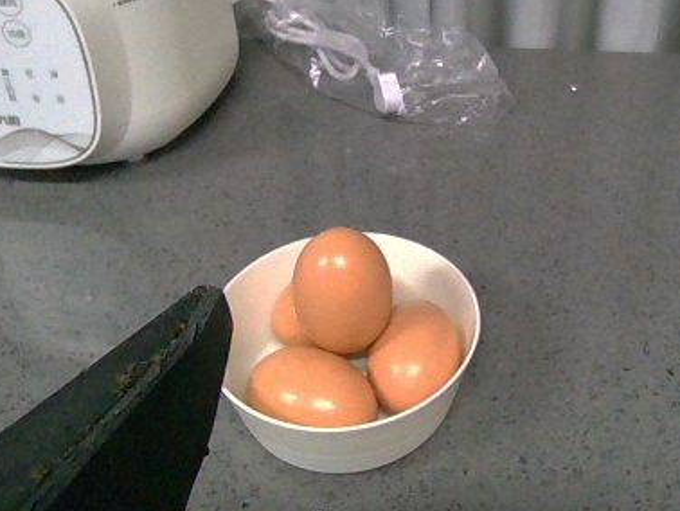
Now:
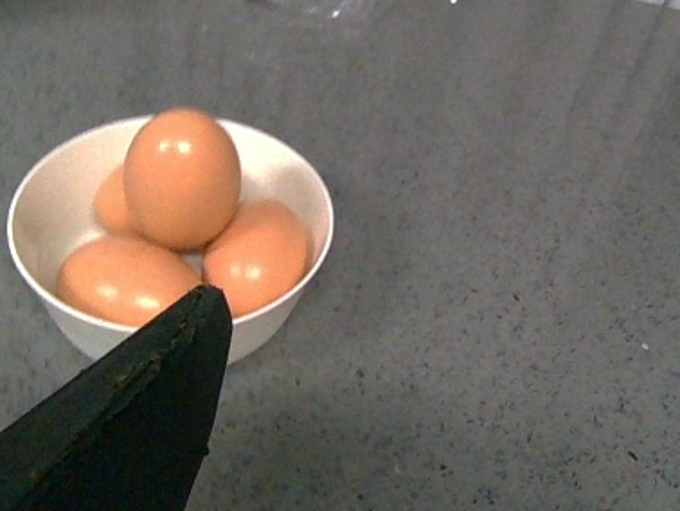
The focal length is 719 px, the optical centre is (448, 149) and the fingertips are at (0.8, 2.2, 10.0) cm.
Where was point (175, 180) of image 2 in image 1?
[335, 292]
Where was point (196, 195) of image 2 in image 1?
[354, 303]
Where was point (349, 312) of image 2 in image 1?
[507, 400]
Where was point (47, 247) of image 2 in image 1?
[236, 362]
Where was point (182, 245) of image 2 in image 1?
[348, 350]
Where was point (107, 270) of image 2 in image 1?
[286, 378]
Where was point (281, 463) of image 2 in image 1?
out of view
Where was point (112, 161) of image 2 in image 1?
[282, 280]
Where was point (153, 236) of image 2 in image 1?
[322, 344]
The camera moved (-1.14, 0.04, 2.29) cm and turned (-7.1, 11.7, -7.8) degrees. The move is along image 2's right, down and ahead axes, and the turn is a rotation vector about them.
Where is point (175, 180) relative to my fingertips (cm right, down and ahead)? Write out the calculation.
Match in image 1: (335, 292)
Lens distortion: small
With the camera's turn undone = (335, 292) rotated by (7.1, -11.7, 7.8) degrees = (167, 179)
Shift in x = 167 - 175 = -8 px, too small to triangulate
Depth: about 25.8 cm
Right of the camera = (x - centre x) * depth / focal length = (175 - 448) * 25.8 / 719 = -9.8 cm
Down from the camera = (y - centre y) * depth / focal length = (180 - 149) * 25.8 / 719 = 1.1 cm
Offset = (right, down, depth) - fingertips = (-9.8, 1.1, 25.8) - (0.8, 2.2, 10.0) = (-10.6, -1.1, 15.8) cm
Between the fingers? no
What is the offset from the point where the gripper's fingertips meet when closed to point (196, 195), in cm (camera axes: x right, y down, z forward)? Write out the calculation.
Match in image 1: (354, 303)
Lens distortion: small
With the camera's turn undone = (354, 303) rotated by (7.1, -11.7, 7.8) degrees = (187, 192)
Shift in x = 187 - 196 = -9 px, too small to triangulate
Depth: about 26.2 cm
Right of the camera = (x - centre x) * depth / focal length = (196 - 448) * 26.2 / 719 = -9.2 cm
Down from the camera = (y - centre y) * depth / focal length = (195 - 149) * 26.2 / 719 = 1.7 cm
Offset = (right, down, depth) - fingertips = (-9.2, 1.7, 26.2) - (0.8, 2.2, 10.0) = (-10.0, -0.5, 16.2) cm
Between the fingers? no
